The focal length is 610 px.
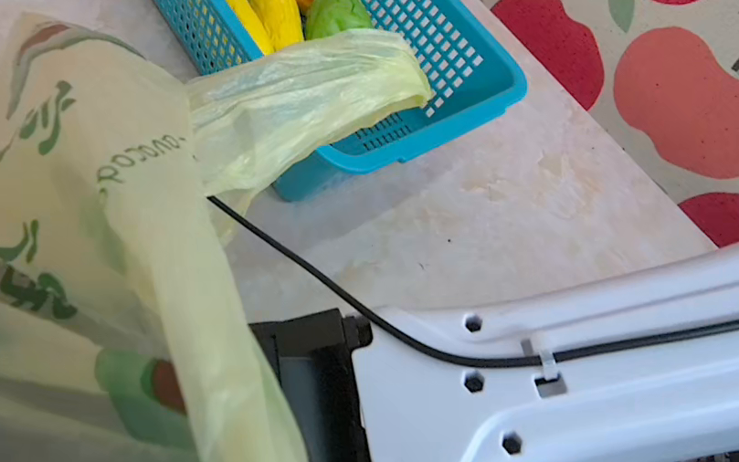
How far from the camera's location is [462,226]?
580 millimetres

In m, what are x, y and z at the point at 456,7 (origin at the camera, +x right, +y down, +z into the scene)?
(0.079, -0.197, 0.567)

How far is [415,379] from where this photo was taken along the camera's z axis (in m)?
0.22

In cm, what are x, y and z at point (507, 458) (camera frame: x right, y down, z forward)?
(3.9, 6.1, 21.0)

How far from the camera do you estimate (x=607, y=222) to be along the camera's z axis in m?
0.69

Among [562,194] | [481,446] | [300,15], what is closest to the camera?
[481,446]

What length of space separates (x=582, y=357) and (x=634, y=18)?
0.67 metres

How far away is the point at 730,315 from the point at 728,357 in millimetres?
15

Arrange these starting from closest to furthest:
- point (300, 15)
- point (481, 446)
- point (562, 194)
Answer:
1. point (481, 446)
2. point (300, 15)
3. point (562, 194)

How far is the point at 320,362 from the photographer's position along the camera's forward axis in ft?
0.76

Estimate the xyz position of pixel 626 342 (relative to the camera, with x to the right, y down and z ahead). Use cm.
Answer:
(8.0, 3.1, 22.5)

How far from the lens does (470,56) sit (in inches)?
22.57

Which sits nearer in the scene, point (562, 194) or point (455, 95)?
point (455, 95)

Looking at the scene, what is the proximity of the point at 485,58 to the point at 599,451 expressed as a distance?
16.19 inches

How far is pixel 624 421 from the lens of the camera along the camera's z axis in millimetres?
212

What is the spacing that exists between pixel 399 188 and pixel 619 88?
412 millimetres

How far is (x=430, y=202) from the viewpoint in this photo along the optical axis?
1.891ft

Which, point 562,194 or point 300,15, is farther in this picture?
point 562,194

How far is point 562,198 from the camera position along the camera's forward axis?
67.4 cm

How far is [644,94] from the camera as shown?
2.653 feet

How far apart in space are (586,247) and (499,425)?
0.47 metres
